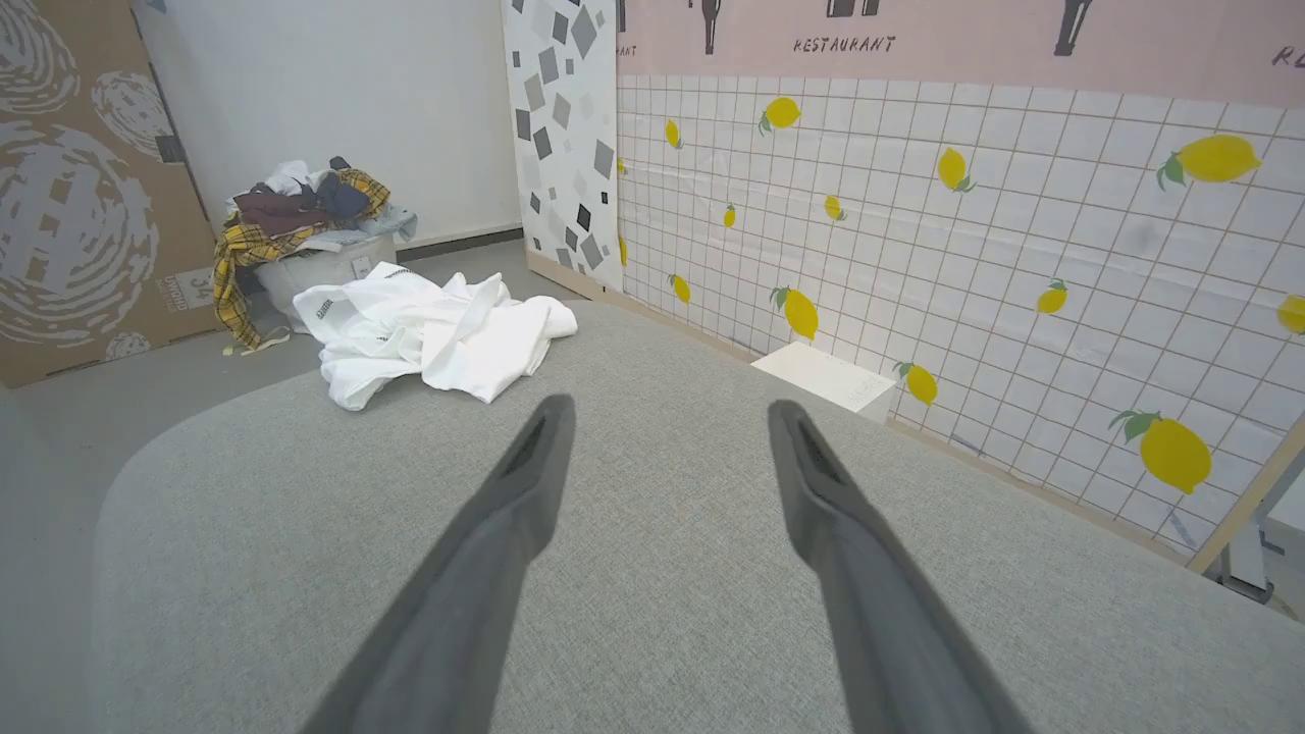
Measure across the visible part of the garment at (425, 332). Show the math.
Real size: about 25.5 cm
Endpoints: (318, 339), (576, 324)
Size in pixels = sqrt((576 - 318)^2 + (339 - 324)^2) = 258 px
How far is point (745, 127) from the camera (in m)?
0.976
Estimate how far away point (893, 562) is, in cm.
7.0
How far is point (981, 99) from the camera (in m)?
0.684
